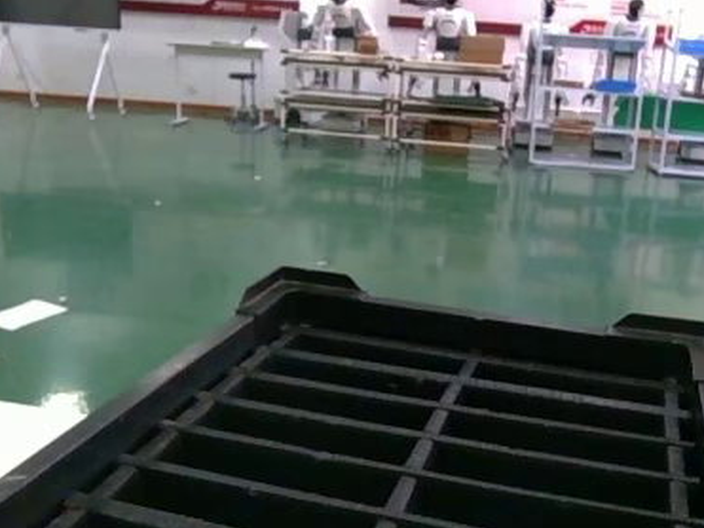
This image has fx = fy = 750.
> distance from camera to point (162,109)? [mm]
7254
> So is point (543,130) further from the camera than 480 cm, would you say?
Yes
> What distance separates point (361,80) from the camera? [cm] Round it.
631
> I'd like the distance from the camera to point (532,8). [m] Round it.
6.18
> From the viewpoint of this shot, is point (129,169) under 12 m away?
Yes
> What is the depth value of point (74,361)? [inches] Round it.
100
